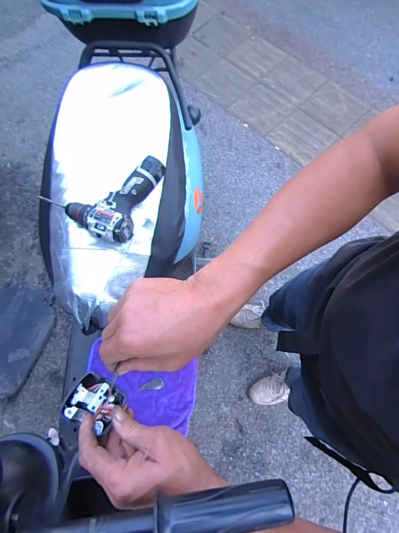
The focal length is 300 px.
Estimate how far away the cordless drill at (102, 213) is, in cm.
62.8
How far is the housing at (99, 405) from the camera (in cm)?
33.6
